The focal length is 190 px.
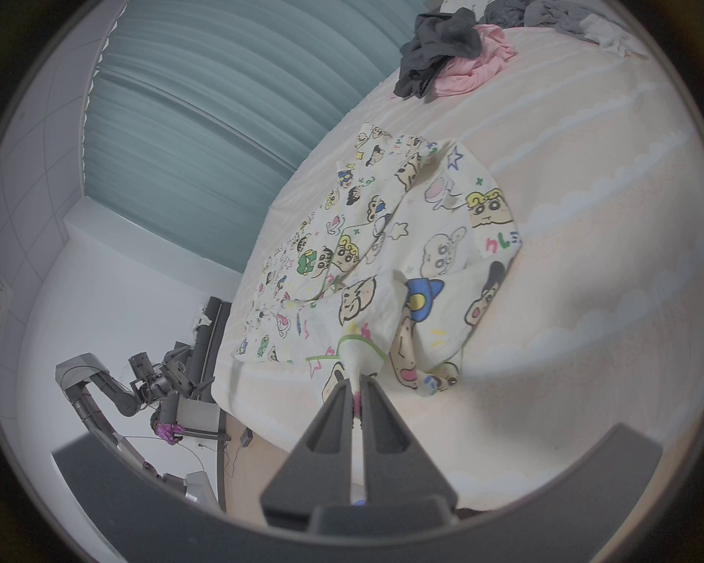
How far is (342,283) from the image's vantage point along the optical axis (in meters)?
0.241

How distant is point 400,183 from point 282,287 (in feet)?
1.002

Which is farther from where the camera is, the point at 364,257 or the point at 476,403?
the point at 364,257

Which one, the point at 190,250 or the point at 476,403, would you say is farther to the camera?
the point at 190,250

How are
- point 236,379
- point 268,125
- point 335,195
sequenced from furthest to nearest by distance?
1. point 268,125
2. point 236,379
3. point 335,195

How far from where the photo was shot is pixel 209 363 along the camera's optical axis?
62.76 inches

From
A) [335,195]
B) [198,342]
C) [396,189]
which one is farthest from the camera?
[198,342]

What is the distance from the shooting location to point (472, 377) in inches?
3.83

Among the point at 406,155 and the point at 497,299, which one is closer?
the point at 497,299

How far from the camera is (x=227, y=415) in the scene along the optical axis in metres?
1.718

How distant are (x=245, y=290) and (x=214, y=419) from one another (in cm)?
215.2

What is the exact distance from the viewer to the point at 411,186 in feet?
0.642

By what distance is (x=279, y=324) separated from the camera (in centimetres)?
30.4

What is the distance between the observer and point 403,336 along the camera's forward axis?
99 millimetres

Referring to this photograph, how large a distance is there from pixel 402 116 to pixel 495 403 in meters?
0.491

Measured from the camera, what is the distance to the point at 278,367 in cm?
27.4

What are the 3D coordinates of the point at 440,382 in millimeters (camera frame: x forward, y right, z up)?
(99, 53, -60)

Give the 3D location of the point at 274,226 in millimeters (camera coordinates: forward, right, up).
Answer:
(830, -360, 255)

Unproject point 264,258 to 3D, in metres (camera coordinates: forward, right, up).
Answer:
(0.704, -0.342, 0.087)

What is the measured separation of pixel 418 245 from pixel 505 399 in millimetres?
134

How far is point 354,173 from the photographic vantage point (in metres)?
0.347

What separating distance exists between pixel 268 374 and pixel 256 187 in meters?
1.695

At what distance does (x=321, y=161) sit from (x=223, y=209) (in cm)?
147.2
